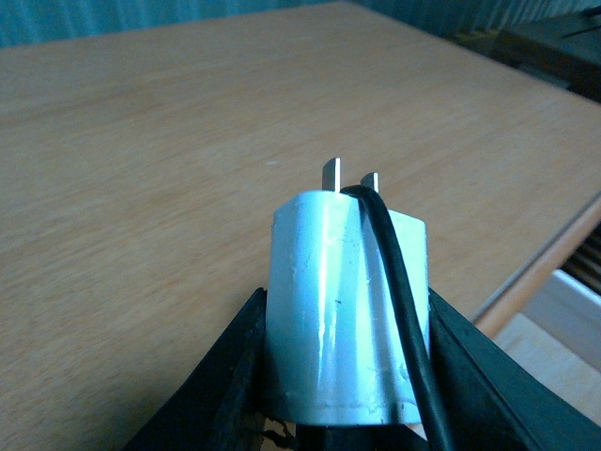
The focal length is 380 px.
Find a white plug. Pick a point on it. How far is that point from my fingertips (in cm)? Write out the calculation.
Where the fingertips would meet: at (333, 310), depth ≈ 10.2 cm
White plug: at (334, 361), depth ≈ 7.3 cm
Forward = object depth - fingertip depth = 7.3 - 10.2 = -2.9 cm
Right of the fingertips ≈ -0.2 cm
Down from the fingertips ≈ 0.4 cm
Straight-line distance = √(forward² + right² + down²) = √((-2.9)² + (-0.2)² + 0.4²) = 2.9 cm
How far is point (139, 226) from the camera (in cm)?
19.0
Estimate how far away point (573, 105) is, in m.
0.351
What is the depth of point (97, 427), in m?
0.123
